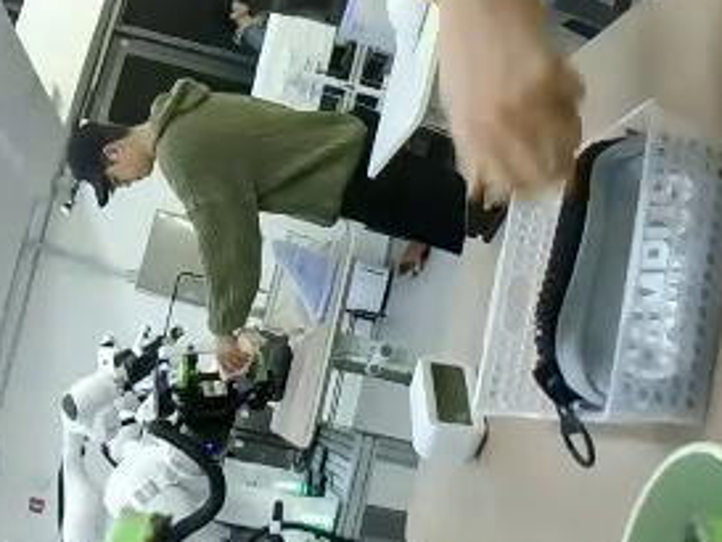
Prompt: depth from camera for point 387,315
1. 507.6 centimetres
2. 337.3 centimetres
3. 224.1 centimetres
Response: 1

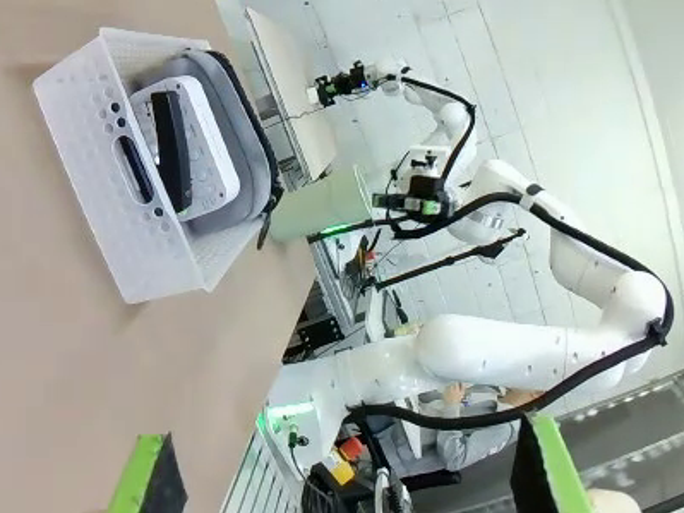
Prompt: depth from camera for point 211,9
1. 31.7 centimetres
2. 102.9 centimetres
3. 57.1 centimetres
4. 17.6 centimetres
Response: 2

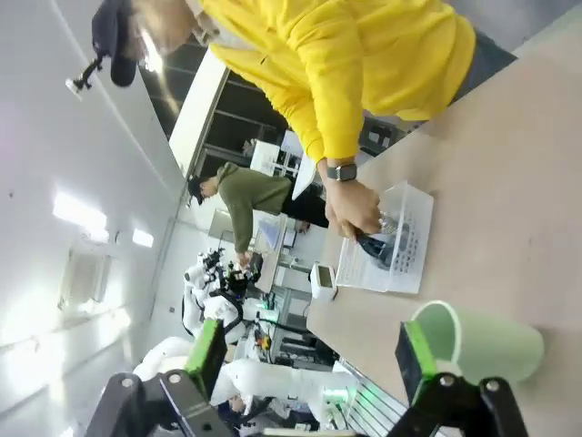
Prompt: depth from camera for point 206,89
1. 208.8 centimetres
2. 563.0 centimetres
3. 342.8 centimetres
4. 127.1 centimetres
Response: 2

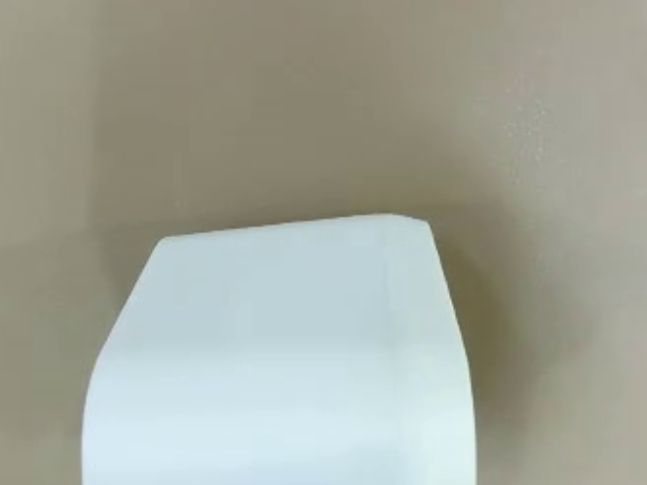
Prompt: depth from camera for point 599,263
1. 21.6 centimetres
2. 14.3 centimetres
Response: 2

